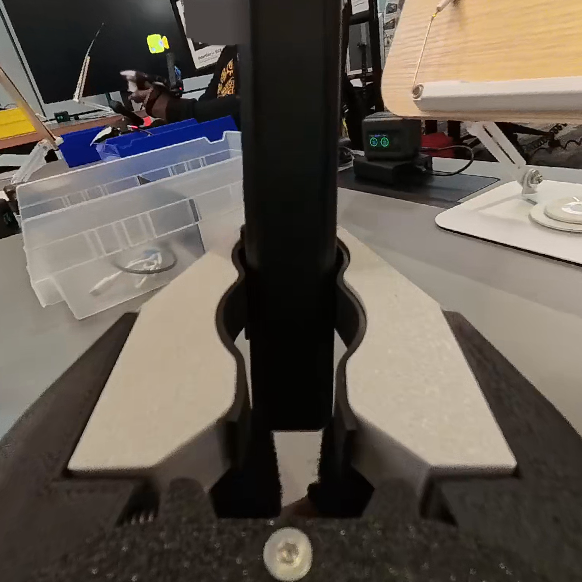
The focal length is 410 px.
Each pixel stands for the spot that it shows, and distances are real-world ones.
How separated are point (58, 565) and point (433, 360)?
0.219ft

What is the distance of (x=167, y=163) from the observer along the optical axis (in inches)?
21.94

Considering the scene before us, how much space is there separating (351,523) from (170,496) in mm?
26

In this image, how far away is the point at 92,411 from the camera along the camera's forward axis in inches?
2.87

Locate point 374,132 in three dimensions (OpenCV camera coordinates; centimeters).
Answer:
(12.1, -22.8, 57.2)

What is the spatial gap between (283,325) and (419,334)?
36 mm

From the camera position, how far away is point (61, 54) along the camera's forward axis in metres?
3.17

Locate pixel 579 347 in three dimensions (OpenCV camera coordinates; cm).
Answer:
(16.8, 3.2, 23.7)

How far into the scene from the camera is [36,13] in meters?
3.00

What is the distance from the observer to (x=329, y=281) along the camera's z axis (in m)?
0.11

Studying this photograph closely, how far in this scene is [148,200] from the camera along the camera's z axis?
0.36 m

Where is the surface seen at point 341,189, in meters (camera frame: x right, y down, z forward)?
(0.076, -0.151, 0.592)

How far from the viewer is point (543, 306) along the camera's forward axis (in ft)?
0.91

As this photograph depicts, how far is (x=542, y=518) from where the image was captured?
5.8cm

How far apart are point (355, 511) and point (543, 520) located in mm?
137

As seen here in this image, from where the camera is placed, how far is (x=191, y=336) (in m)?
0.09
